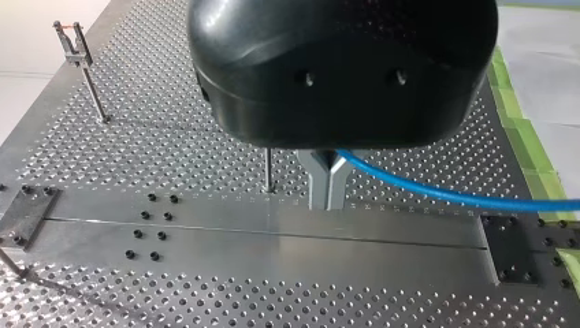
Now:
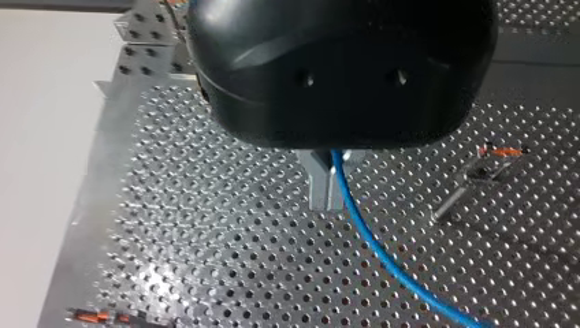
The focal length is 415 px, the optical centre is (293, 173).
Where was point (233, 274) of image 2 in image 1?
out of view
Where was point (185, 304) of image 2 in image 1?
out of view
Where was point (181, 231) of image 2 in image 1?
out of view
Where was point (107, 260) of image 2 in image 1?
out of view
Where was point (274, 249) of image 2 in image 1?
out of view
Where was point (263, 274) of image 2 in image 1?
out of view
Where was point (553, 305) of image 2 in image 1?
out of view
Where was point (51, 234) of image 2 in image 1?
out of view
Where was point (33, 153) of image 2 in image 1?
out of view
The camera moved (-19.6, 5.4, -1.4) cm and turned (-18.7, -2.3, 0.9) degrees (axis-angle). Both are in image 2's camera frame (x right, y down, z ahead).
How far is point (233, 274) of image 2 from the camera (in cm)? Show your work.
Match in image 1: out of view, so can't triangulate
Depth by eye: about 45.2 cm
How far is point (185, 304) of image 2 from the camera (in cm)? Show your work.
Match in image 1: out of view, so can't triangulate
Depth by eye: about 43.6 cm
